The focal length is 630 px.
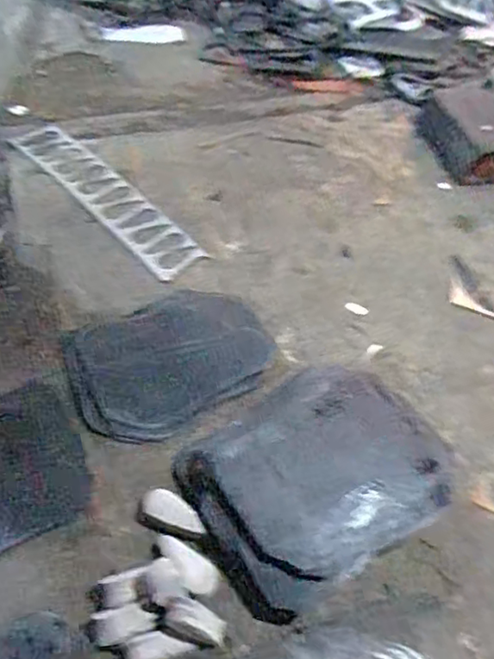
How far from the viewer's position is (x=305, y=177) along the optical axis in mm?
1179

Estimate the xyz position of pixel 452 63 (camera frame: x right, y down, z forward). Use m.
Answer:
(0.432, -0.560, 1.332)

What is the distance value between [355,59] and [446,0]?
34.0 centimetres

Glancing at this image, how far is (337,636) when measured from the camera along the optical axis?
2.108 ft

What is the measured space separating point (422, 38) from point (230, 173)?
71.1 cm

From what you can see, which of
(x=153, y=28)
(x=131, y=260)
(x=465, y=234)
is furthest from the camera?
(x=153, y=28)

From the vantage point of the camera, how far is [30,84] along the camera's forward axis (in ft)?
4.39

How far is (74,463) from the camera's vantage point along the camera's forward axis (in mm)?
737

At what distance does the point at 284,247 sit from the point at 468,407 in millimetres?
383

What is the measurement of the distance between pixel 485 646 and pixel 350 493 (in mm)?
215

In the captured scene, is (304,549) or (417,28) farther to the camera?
(417,28)

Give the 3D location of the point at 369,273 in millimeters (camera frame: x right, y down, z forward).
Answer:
(197, -89, 1008)

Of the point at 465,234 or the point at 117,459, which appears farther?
the point at 465,234

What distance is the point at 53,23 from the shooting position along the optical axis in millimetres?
1486

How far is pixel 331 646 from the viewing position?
0.63 m

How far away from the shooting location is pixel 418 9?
1496mm

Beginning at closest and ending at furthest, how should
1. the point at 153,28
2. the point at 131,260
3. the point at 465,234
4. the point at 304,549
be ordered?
1. the point at 304,549
2. the point at 131,260
3. the point at 465,234
4. the point at 153,28

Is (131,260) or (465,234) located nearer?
(131,260)

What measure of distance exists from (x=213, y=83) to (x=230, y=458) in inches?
36.56

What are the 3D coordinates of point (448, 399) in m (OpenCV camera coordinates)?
(0.279, 0.097, 0.862)

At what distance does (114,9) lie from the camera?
4.523ft

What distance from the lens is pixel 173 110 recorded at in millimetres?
1273

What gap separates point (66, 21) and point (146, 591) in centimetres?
130.2
